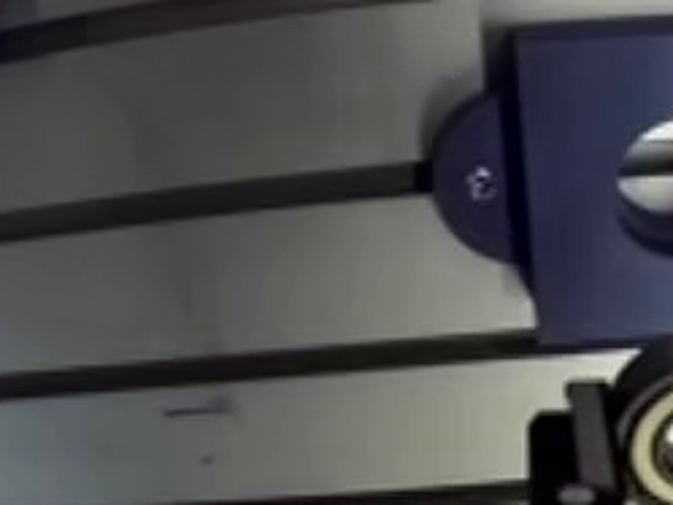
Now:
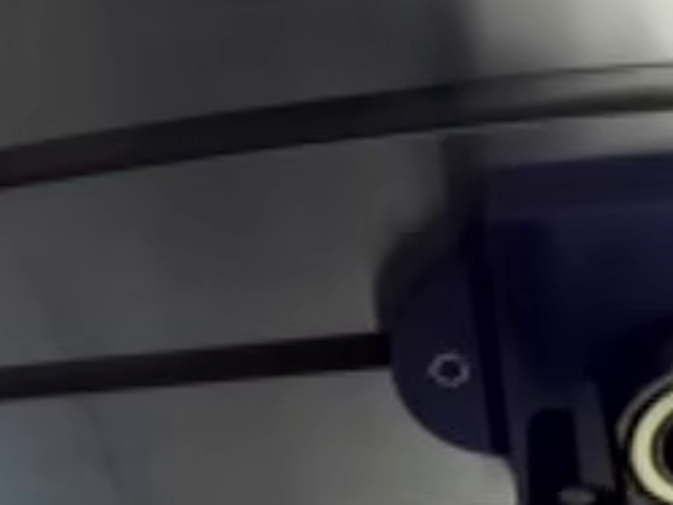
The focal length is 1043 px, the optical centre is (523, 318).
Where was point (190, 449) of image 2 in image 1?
[255, 271]
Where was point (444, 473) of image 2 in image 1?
[475, 284]
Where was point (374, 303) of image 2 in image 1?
[418, 137]
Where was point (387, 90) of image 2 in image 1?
out of view
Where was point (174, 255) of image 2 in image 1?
[256, 96]
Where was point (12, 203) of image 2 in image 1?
[120, 53]
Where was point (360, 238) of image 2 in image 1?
[411, 82]
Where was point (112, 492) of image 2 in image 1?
[181, 315]
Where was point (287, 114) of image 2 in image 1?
out of view
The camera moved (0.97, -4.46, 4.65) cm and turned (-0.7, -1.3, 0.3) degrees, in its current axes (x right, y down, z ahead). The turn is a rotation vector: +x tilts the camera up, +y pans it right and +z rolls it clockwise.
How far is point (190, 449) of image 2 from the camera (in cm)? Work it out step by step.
In image 1: (255, 271)
Lens distortion: too large to triangulate
Estimated depth ≈ 22.3 cm
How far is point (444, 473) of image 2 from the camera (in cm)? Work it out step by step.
In image 1: (475, 284)
Lens distortion: small
Without the rotation = (475, 284) rotated by (0.7, 1.3, -0.3) degrees = (498, 271)
Shift in y = 271 - 473 = -202 px
Pixels from centre = 271 - 318 = -47 px
Depth = (focal length · move down - pixels from centre · move ahead) / shift = (1043 · (-4.46) - (-47) · 4.65) / (-202) = (-4651.78 - (-218.55)) / (-202) = -4433.23 / (-202) = 21.9 cm
